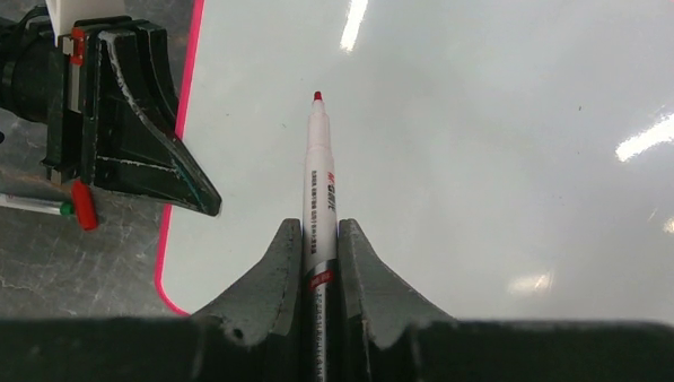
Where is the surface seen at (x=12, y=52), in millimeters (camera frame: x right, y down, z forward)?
(-190, -81, 277)

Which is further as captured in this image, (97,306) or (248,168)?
(97,306)

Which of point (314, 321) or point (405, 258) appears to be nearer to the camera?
point (314, 321)

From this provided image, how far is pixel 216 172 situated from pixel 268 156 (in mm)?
39

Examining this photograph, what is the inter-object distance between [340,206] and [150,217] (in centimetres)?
19.6

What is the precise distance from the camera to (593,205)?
0.780 ft

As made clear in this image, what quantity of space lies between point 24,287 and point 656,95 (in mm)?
438

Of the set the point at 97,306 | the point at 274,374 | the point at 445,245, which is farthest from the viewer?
the point at 97,306

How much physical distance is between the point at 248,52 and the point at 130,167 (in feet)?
0.353

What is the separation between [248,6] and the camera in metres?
0.243

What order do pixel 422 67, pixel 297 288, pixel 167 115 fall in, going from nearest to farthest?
1. pixel 297 288
2. pixel 422 67
3. pixel 167 115

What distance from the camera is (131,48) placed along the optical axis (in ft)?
0.895

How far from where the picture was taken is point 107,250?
392 millimetres

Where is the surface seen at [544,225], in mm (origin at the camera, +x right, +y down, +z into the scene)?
(105, 17, 249)

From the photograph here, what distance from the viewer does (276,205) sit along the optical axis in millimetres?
294

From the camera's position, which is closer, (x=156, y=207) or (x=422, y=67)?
(x=422, y=67)

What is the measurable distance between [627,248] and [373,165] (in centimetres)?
13.2

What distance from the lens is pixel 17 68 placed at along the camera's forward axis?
0.918ft

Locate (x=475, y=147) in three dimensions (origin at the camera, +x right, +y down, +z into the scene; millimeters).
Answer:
(68, -22, 242)

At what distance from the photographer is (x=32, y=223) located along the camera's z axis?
0.396 metres

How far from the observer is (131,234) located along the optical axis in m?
0.396

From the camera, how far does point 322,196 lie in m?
0.139

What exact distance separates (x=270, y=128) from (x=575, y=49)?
0.509 feet
